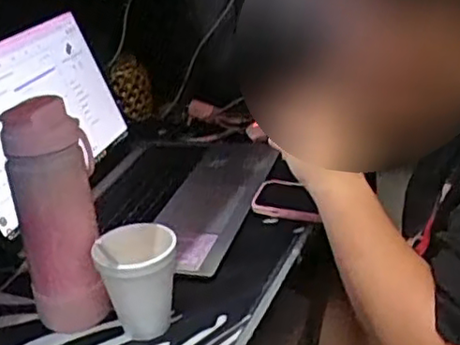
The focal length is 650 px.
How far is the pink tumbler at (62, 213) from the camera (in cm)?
63.0
